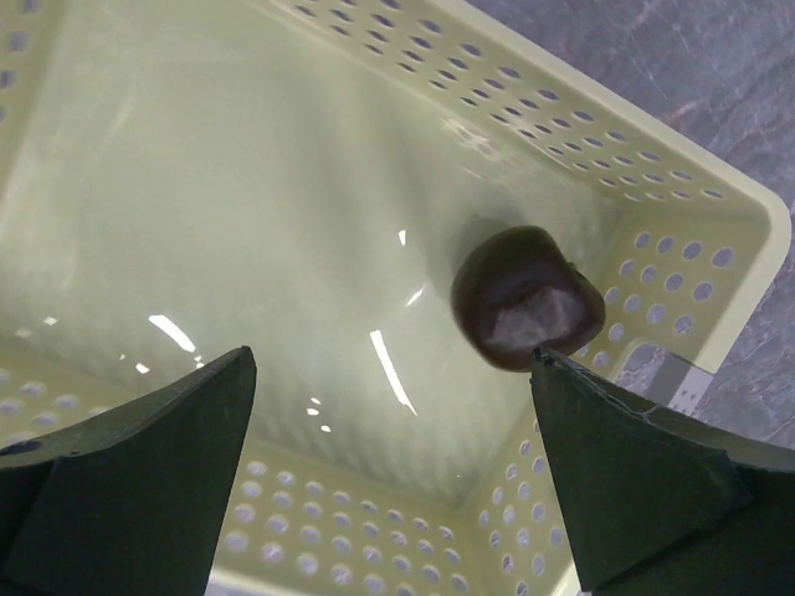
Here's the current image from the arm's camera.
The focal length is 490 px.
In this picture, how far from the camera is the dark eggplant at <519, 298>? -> Approx. 19.5 cm
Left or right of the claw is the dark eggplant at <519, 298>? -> Right
